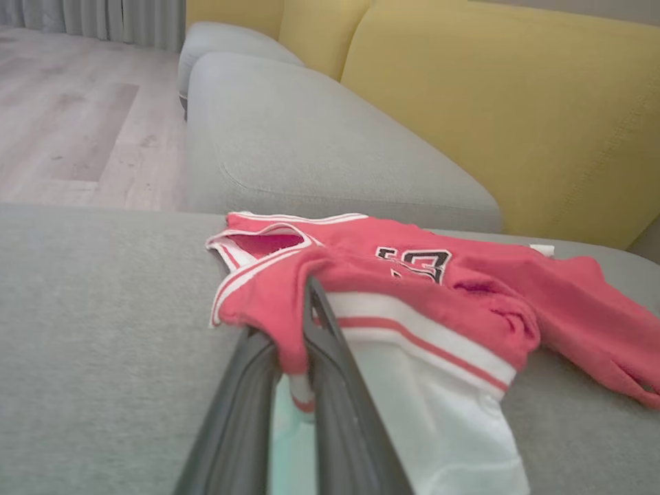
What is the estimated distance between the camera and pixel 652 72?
55.1cm

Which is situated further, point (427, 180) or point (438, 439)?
point (427, 180)

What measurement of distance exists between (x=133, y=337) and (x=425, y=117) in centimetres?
95.9

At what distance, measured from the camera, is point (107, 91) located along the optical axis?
5.310 feet

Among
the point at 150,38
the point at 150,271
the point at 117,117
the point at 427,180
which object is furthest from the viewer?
the point at 150,38

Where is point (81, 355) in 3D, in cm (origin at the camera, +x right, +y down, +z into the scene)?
(-12.9, 5.6, 15.7)

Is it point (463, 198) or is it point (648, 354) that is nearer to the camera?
point (648, 354)

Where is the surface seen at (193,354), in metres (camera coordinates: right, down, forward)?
(-0.075, 0.059, 0.176)

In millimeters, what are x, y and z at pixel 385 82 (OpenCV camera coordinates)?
(181, -548, 1156)

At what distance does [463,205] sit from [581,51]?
34.0 cm

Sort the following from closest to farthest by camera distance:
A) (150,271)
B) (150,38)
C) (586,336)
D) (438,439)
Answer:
(438,439) < (150,271) < (586,336) < (150,38)

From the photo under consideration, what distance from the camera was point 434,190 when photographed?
24.05 inches

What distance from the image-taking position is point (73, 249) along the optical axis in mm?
222

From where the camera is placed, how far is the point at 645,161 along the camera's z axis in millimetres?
608

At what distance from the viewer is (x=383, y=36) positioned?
1.185 metres

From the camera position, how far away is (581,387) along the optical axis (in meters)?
0.238

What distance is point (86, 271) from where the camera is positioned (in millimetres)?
207

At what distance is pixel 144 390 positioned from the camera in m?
0.152

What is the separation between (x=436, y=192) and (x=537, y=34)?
0.411 meters

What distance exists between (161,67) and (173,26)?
0.878m

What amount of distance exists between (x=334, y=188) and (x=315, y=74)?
885 mm

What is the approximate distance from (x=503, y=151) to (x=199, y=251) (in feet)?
2.288

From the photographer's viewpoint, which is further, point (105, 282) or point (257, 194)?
point (257, 194)
